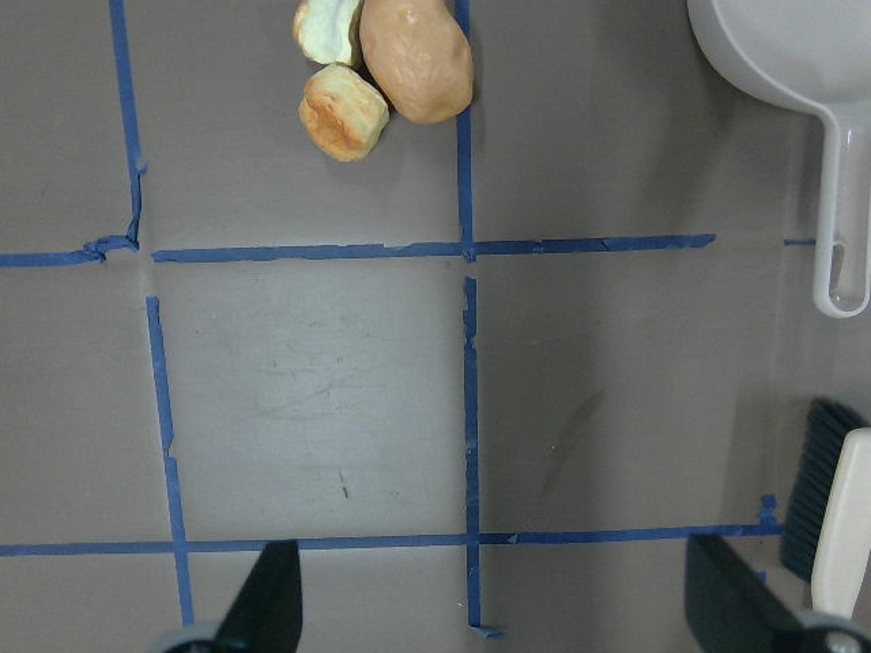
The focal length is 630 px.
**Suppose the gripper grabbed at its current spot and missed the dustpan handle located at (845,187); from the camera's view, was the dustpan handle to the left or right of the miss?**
right

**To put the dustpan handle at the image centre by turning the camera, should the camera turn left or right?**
right

